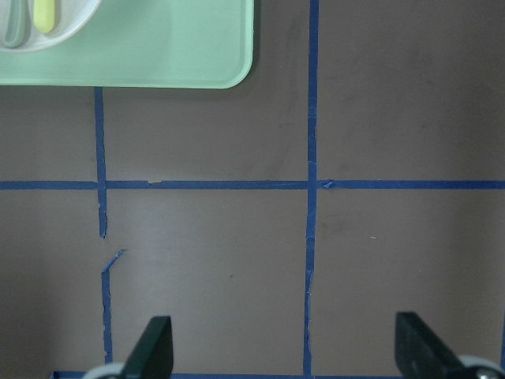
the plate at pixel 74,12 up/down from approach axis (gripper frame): up: 227 millimeters
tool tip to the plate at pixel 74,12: 407 millimeters
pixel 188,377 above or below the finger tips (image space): below
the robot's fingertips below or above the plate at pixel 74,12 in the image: below
